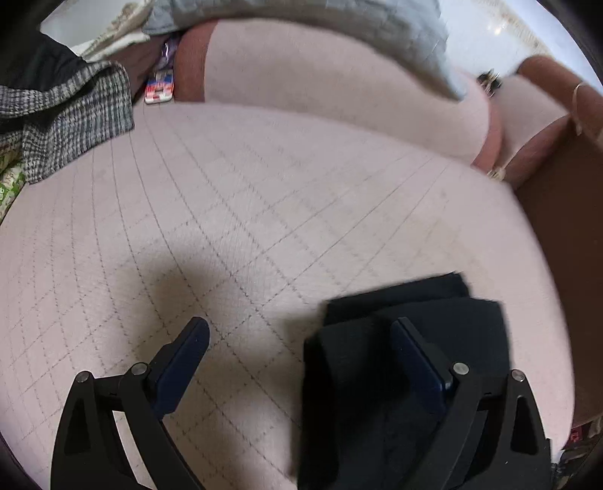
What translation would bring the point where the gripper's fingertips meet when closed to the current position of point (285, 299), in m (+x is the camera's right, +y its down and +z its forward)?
(-0.012, 0.001, 0.048)

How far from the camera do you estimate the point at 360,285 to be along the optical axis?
19.7 centimetres

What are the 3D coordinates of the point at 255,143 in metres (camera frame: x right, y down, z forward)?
(-0.060, -0.147, 0.282)

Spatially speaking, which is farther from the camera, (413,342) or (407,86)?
(407,86)

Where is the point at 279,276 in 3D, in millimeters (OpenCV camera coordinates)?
(-17, 19, 188)

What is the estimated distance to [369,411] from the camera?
94 mm

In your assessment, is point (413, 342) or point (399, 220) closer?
point (413, 342)

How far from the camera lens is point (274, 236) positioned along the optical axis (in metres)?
0.208

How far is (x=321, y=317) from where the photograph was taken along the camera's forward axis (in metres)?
0.176

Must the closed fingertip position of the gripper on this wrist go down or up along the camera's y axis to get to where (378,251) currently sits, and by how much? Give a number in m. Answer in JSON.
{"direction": "up", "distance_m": 0.036}

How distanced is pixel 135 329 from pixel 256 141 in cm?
26.6

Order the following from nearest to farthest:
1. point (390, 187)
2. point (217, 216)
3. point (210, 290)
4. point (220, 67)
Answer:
point (210, 290) < point (217, 216) < point (390, 187) < point (220, 67)

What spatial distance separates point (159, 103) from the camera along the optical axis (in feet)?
1.070

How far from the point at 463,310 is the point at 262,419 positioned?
0.162 metres

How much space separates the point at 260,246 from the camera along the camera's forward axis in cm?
19.9

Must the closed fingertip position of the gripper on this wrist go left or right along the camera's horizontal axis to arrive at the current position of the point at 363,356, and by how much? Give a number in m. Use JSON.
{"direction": "right", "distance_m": 0.033}

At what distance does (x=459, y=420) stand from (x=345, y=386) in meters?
0.067

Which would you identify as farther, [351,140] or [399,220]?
[351,140]

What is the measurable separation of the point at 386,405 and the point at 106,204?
310 mm

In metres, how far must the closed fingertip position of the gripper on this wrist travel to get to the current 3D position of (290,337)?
0.044

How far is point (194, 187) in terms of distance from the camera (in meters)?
0.222

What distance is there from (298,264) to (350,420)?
5.18 inches

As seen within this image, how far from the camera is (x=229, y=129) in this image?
29.6cm

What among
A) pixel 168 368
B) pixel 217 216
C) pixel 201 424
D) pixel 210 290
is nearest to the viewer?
pixel 168 368

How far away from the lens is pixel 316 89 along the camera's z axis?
0.351 meters

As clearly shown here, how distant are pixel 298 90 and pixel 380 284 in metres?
0.375

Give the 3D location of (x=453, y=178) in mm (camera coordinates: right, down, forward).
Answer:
(288, -141, 352)
